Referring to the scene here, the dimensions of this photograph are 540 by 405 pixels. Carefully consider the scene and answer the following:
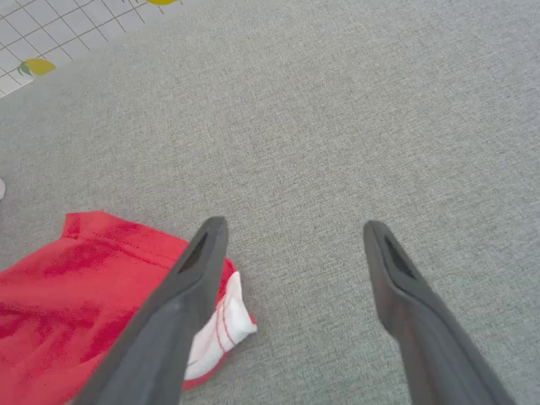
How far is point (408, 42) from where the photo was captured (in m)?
0.229

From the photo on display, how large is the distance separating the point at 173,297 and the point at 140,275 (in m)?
0.115

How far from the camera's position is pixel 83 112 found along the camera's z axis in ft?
0.955

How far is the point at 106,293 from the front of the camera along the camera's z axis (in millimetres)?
178

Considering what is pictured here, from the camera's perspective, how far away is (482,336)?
0.140 meters

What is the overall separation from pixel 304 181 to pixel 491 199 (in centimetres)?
9.3

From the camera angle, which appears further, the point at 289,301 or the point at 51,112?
the point at 51,112

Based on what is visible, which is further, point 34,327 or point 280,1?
point 280,1

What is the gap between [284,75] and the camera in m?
0.241

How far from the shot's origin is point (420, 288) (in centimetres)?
8.0

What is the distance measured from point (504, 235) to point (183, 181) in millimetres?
175

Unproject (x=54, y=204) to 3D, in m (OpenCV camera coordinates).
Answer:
(-0.147, 0.001, 0.243)

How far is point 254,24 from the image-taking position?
0.934 ft

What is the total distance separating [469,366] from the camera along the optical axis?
6.1 centimetres

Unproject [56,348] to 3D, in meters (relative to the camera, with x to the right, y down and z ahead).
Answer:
(-0.106, 0.073, 0.176)

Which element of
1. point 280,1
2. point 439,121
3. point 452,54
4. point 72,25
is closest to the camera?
point 439,121

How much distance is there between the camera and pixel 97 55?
35.3 cm

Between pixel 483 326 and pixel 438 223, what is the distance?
0.161ft

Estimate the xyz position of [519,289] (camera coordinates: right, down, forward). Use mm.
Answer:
(107, 37, 145)

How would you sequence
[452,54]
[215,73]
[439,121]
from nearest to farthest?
[439,121] < [452,54] < [215,73]

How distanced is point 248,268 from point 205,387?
0.188 ft

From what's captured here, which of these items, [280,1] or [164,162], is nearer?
[164,162]

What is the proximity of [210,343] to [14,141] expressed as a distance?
272 mm
